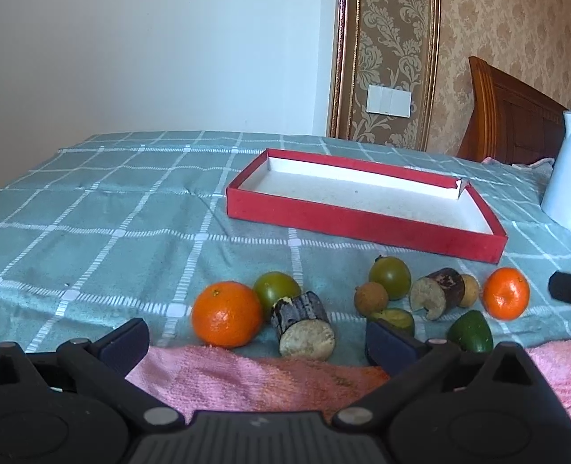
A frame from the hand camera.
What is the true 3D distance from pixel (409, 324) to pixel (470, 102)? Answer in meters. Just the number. 1.333
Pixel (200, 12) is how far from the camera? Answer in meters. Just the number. 0.765
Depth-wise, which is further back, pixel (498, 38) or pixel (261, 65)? pixel (498, 38)
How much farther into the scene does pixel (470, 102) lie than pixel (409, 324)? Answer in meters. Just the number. 0.964
